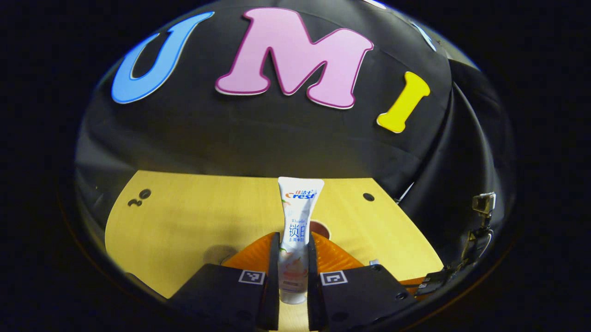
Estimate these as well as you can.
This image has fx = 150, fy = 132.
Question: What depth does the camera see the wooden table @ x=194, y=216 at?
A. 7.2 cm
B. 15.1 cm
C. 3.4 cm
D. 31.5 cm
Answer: D

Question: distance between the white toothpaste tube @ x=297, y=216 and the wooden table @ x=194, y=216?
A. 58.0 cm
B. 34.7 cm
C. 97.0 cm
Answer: B

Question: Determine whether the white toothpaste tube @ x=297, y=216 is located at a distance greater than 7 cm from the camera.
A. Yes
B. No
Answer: A

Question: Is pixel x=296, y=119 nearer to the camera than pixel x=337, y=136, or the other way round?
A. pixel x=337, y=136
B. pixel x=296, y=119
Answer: B

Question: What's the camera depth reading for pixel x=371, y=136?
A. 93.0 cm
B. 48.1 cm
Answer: B

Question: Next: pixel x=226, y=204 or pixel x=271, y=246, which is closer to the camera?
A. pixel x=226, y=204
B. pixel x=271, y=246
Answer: B

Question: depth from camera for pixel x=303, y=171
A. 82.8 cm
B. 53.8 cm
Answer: B

